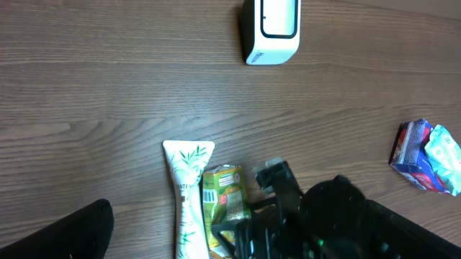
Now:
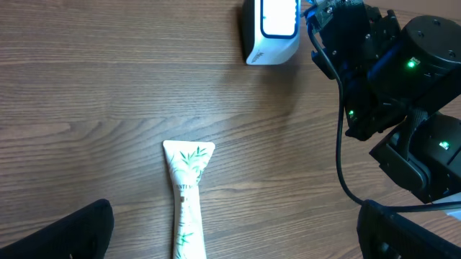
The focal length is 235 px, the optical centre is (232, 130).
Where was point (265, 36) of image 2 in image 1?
[265, 36]
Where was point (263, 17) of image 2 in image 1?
[264, 17]
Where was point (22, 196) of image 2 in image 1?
[22, 196]
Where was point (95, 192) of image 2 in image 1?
[95, 192]
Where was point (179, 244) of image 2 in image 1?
[181, 243]
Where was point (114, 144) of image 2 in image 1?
[114, 144]
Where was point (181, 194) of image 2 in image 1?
[182, 194]
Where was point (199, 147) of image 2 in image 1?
[199, 146]
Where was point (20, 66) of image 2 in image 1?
[20, 66]
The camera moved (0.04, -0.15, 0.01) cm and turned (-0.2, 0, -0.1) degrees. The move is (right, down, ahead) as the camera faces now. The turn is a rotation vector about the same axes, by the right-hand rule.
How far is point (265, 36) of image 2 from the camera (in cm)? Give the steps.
Same point in image 1: (265, 36)
Lens distortion: small
With the camera's turn undone = (265, 36) rotated by (0.2, 0, 0.1) degrees = (265, 35)
Parallax in y = 35 - 36 = -1 px, too small to triangulate
Depth by eye ~ 37.6 cm
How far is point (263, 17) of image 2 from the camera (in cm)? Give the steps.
Same point in image 1: (264, 17)
Lens distortion: small
With the camera's turn undone = (264, 17) rotated by (0.2, 0, 0.1) degrees = (264, 16)
Parallax in x = 264 - 263 = 1 px, too small to triangulate
Depth by eye ~ 37.0 cm
